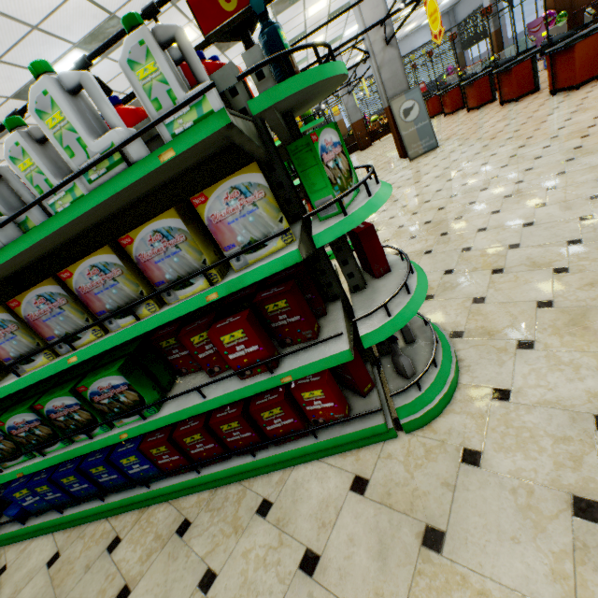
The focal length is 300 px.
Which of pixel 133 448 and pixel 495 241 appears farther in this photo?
pixel 495 241

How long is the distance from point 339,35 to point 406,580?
17.8 meters

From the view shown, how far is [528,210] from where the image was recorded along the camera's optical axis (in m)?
3.35

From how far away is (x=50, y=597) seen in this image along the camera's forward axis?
6.68ft

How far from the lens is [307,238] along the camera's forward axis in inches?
70.0

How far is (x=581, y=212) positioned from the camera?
113 inches

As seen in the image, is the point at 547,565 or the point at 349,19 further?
the point at 349,19

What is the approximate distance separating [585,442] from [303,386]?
1391 millimetres

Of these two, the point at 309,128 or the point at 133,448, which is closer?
the point at 133,448

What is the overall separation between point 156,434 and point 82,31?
22.7ft

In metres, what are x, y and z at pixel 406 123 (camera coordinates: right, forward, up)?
(3.01, 8.34, 4.89)

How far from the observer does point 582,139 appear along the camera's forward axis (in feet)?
14.1

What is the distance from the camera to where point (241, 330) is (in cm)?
160

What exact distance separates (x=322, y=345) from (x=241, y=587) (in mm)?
1318

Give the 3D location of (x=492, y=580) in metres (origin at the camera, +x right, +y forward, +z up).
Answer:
(0.76, 1.17, -1.10)

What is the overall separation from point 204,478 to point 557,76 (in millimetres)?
10472

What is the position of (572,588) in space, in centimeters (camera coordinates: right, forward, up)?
(98, 107, -103)

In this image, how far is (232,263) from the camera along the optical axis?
1444 mm

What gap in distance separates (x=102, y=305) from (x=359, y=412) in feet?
5.33

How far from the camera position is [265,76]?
1.50m

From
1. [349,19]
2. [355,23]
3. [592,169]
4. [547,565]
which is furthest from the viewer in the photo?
[355,23]

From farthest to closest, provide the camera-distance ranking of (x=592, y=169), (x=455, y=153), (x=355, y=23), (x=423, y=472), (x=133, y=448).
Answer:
1. (x=355, y=23)
2. (x=455, y=153)
3. (x=592, y=169)
4. (x=133, y=448)
5. (x=423, y=472)

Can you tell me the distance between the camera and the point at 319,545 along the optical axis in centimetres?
155
